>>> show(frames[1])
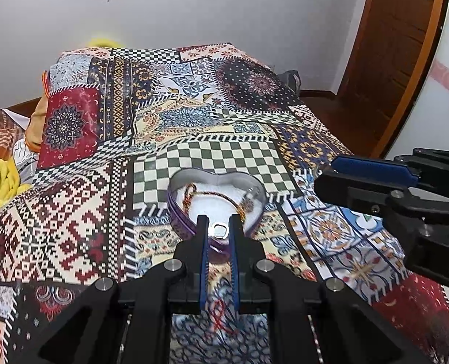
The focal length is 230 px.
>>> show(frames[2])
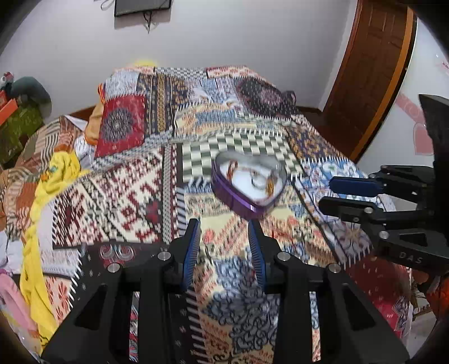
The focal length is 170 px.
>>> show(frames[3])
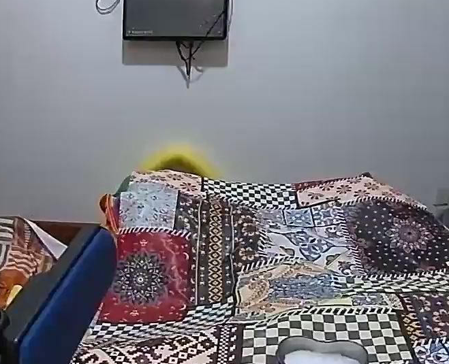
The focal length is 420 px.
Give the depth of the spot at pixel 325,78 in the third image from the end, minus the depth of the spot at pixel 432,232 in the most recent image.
39 inches
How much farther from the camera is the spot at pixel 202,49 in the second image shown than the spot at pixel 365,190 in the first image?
37 inches
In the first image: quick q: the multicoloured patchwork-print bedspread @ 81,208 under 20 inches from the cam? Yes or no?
yes
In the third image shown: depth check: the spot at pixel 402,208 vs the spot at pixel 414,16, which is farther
the spot at pixel 414,16
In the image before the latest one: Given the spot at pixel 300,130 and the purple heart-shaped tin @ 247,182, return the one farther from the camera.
the spot at pixel 300,130
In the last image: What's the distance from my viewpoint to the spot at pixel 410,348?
18 inches
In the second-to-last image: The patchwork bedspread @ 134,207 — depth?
8 inches
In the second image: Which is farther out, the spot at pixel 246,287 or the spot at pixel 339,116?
the spot at pixel 339,116
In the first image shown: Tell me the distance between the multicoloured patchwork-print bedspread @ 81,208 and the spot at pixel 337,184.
9 inches
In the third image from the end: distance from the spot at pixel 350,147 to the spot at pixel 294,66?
32 inches
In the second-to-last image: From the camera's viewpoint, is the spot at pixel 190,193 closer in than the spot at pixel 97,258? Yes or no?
no
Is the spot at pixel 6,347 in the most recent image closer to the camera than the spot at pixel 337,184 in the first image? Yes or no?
yes
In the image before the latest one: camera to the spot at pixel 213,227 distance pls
8 inches
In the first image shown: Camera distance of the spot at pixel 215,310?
6 inches
